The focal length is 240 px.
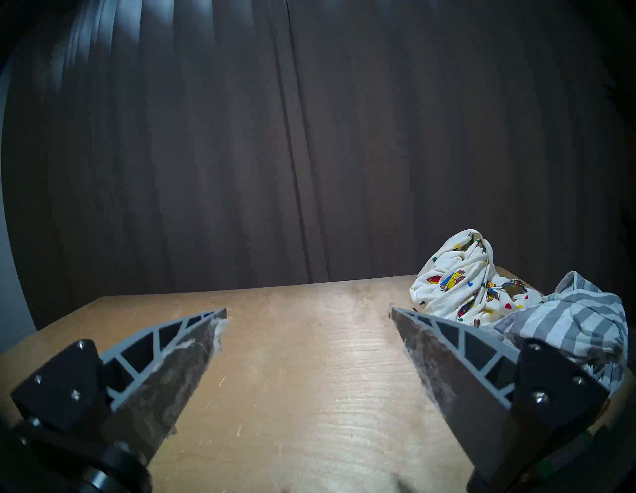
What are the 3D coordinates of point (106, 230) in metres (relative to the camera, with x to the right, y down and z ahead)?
(-1.174, -0.084, 1.212)

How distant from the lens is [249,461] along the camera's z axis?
7.68 inches

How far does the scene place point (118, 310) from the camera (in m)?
0.624

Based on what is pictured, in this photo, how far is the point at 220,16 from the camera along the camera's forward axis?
914mm

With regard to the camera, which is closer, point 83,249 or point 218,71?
point 218,71

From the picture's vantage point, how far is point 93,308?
663 mm

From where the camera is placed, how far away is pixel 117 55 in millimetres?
997

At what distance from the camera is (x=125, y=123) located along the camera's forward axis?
1.067 meters

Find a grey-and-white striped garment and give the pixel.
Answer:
[577, 320]

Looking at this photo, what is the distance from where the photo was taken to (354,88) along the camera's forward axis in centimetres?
95.0

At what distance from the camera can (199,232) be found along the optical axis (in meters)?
1.135

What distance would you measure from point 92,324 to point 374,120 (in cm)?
119.6

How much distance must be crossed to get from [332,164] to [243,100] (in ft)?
1.557

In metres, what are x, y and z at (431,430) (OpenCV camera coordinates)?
(0.111, 0.176, 0.200)

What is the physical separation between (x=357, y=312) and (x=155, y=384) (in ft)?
1.344

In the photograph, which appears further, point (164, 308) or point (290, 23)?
point (290, 23)

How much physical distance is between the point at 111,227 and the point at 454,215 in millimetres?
1754

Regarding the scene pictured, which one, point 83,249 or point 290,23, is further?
point 83,249
